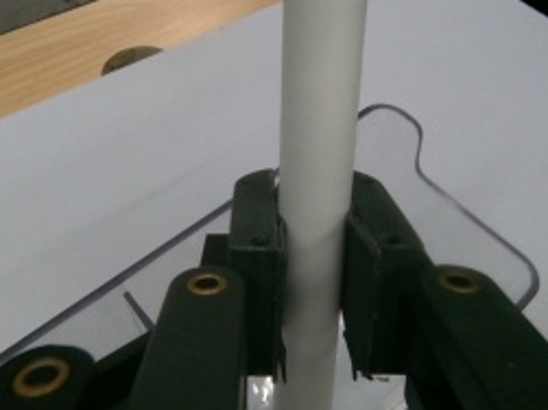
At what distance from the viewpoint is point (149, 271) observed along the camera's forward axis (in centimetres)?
20.6

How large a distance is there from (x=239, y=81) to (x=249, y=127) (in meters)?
0.036

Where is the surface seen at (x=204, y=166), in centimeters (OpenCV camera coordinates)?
(-3.6, -2.0, 23.9)

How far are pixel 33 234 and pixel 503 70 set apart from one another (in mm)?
285

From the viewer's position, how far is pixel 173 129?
0.822 feet

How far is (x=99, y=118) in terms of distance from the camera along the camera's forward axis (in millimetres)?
250

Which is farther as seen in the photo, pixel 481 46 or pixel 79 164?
pixel 481 46

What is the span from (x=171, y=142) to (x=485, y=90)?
190 mm

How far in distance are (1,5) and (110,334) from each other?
138.5cm

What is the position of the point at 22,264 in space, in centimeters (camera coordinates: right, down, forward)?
(-10.9, 2.6, 20.2)

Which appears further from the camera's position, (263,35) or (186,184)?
(263,35)

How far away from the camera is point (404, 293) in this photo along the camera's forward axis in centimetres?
7.6

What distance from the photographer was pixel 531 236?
0.766 feet

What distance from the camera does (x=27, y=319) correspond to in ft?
0.621

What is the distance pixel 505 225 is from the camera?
23.6cm

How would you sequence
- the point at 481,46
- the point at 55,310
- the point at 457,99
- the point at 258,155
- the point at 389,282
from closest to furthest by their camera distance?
the point at 389,282 → the point at 55,310 → the point at 258,155 → the point at 457,99 → the point at 481,46

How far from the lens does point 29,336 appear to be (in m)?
0.186

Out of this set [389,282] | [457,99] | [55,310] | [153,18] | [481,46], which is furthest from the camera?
[153,18]

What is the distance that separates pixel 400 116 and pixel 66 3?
1.291 m

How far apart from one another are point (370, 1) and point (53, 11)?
1193 mm

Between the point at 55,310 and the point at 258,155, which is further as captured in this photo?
the point at 258,155

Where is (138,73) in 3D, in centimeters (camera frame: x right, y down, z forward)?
(-8.0, -7.7, 27.1)

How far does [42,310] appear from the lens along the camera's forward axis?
0.629 ft
